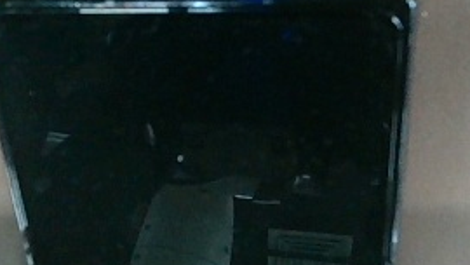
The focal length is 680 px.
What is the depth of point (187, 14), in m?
0.109
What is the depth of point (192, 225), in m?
0.127
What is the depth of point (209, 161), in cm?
12.1
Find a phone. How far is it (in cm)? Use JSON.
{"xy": [199, 126], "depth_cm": 11.8}
